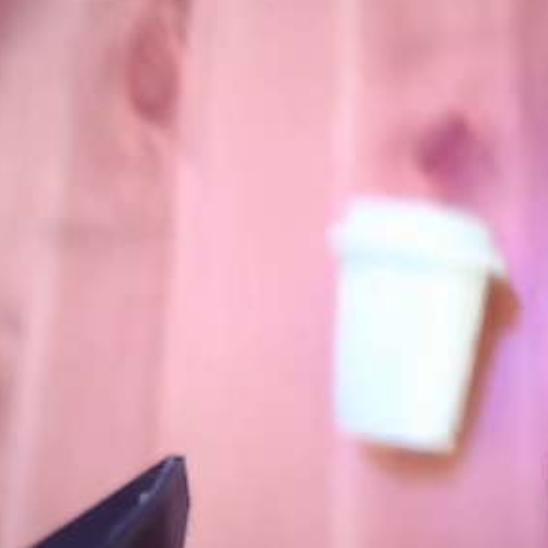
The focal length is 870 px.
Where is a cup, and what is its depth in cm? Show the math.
Position in the image: (416, 260)
Edge pixels: (386, 445), (426, 202)
Apparent size = sqrt((426 - 386)**2 + (445 - 202)**2) = 246 px
Actual size ~ 5.6 cm
Depth = focal length * actual size / apparent size = 870 * 5.6 / 246 = 19.8 cm
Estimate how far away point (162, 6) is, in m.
0.254
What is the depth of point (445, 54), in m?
0.211
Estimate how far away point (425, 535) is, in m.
0.180
